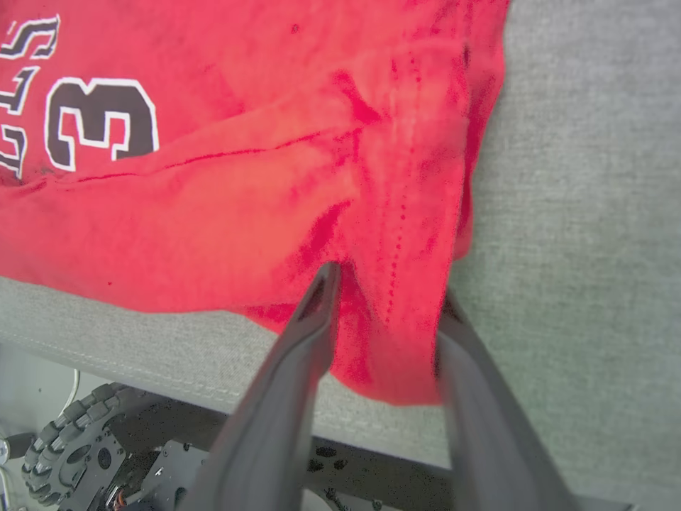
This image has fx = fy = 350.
For the spot at (239, 334) versus the spot at (3, 235), the deeper object is the spot at (3, 235).
Looking at the spot at (479, 104) and the spot at (97, 477), what sits nearer the lens is the spot at (479, 104).
The spot at (324, 295) is at a depth of 0.098 meters.
In this photo, of the spot at (285, 291) and the spot at (596, 189), the more distant one is the spot at (285, 291).
In the real scene, the spot at (285, 291) and the spot at (596, 189) are separated by 0.105 meters, point to point.
